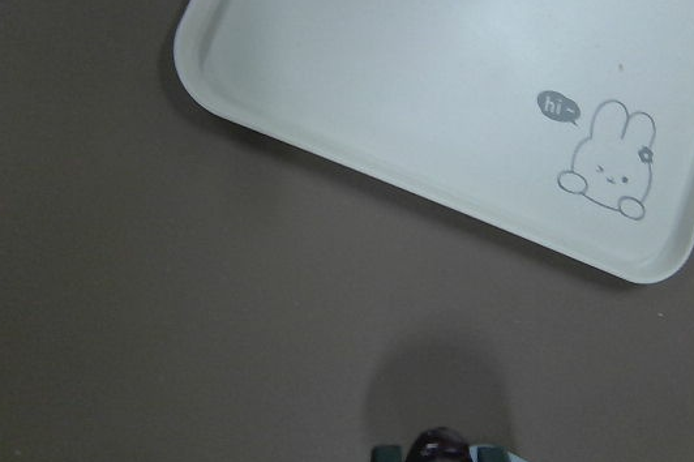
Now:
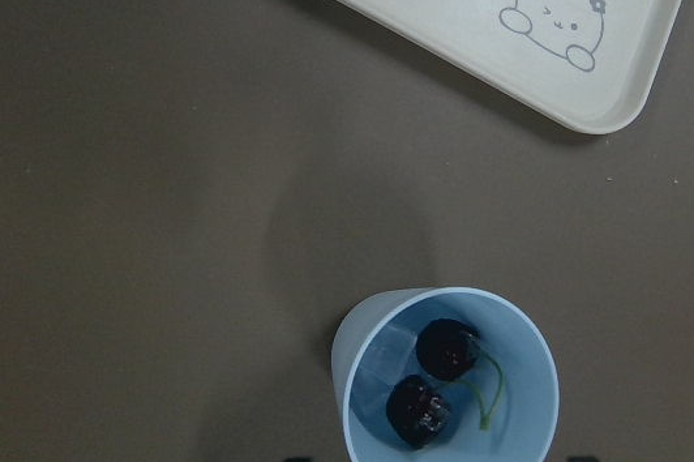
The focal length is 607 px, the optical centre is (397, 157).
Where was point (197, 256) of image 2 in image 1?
[311, 434]
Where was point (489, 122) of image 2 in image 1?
[553, 280]
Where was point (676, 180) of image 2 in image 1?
out of view
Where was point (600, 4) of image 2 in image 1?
[648, 155]
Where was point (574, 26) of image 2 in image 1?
[625, 179]
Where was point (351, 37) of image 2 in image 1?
[428, 220]
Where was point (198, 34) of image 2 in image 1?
[297, 237]
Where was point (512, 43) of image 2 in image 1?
[569, 205]
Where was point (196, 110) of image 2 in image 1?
[300, 306]
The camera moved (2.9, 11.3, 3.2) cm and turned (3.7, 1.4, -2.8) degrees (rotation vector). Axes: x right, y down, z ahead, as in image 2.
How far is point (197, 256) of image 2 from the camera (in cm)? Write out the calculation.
Match in image 1: (311, 434)
Lens distortion: small
With the camera's turn undone = (311, 434) rotated by (-3.7, -1.4, 2.8) degrees = (278, 479)
Shift in y = 479 - 256 = 223 px
Pixels from centre = 479 - 157 = 322 px
Depth = (focal length * move down - pixels from centre * move ahead) / shift = (607 * 11.3 - 322 * 3.2) / 223 = (6859.1 - 1030.4) / 223 = 5828.7 / 223 = 26.1 cm
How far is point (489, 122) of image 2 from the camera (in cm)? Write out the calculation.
Match in image 1: (553, 280)
Lens distortion: small
With the camera's turn undone = (553, 280) rotated by (-3.7, -1.4, 2.8) degrees = (532, 328)
Shift in y = 328 - 122 = 206 px
Pixels from centre = 328 - 157 = 171 px
Depth = (focal length * move down - pixels from centre * move ahead) / shift = (607 * 11.3 - 171 * 3.2) / 206 = (6859.1 - 547.2) / 206 = 6311.9 / 206 = 30.6 cm
